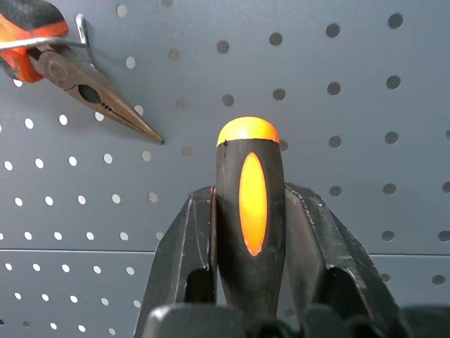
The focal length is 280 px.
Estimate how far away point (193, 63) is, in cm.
13.7
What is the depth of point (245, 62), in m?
0.135
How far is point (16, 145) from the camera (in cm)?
16.5
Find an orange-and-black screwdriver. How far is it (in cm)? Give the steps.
Pixel: (249, 211)
Endpoints: (248, 117), (253, 317)
Apparent span = √((253 − 248)² + (317 − 117)²) = 200 px
Actual span ≈ 6.7 cm
Distance = focal length × actual span / apparent span = 280 × 6.7 / 200 = 9.4 cm
